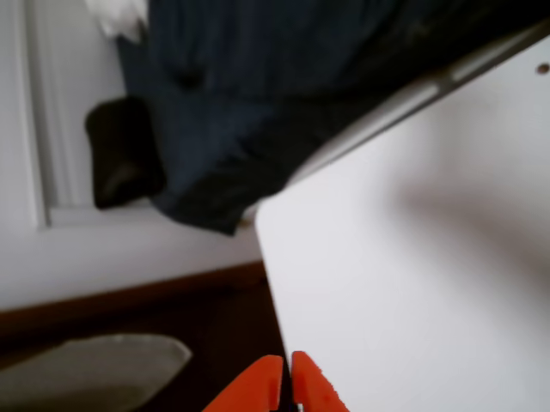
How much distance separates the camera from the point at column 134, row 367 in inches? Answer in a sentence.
I'd estimate 21.9 inches.
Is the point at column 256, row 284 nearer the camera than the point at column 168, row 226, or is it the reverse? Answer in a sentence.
That's the point at column 168, row 226.
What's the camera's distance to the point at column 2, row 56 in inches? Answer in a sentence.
I'd say 34.2 inches.
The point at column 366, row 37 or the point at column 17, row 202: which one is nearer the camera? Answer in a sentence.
The point at column 366, row 37 is closer.
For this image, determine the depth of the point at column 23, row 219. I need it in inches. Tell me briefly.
Roughly 26.5 inches from the viewpoint.
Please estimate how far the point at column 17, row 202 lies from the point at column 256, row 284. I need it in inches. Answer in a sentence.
My estimate is 25.7 inches.
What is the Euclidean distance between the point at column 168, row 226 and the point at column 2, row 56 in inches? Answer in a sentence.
They're about 28.8 inches apart.
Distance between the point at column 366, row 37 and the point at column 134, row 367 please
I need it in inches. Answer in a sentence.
It comes to 25.8 inches.
